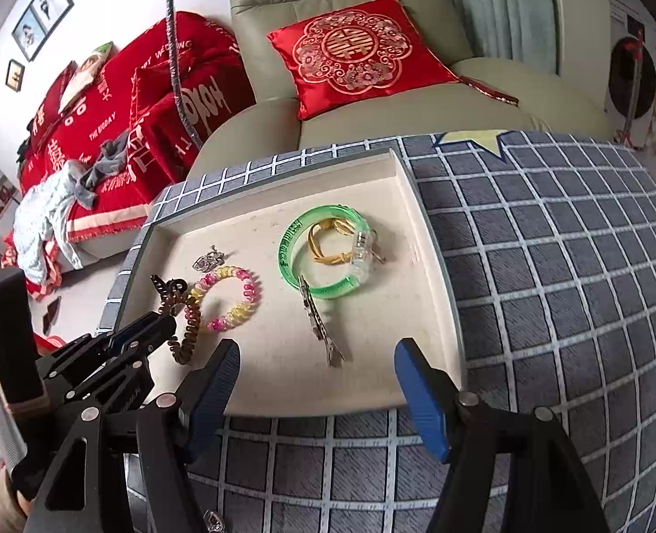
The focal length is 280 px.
Determine the distance from the surface at 157,87 to the surface at 481,311.
1) 183.6 centimeters
2) 62.4 centimeters
3) 107.0 centimeters
Answer: 3
Quick one: the surface at 348,413 or the star clip @ 319,322, which is farther out from the camera?
1) the surface at 348,413
2) the star clip @ 319,322
Answer: 2
The surface at 89,299 — depth?
1) 128.4 centimeters
2) 361.5 centimeters
3) 76.6 centimeters
4) 215.5 centimeters
Answer: 1
Would the surface at 157,87 be farther from the viewpoint than the surface at 534,261?
1) No
2) Yes
Answer: 2
Work out how far the surface at 471,388 is from the star clip @ 319,322.
1) 24.4 centimeters
2) 11.3 centimeters
Answer: 2
Camera distance of the surface at 481,311?
1) 10.2 centimeters
2) 17.2 centimeters
Answer: 2
What's the length of the vector from the surface at 89,299 to the surface at 534,261?
1) 388.1 centimeters
2) 198.9 centimeters
Answer: 2
Who is nearer to the camera, the surface at 471,388 or the surface at 390,497?
1) the surface at 390,497
2) the surface at 471,388
Answer: 1
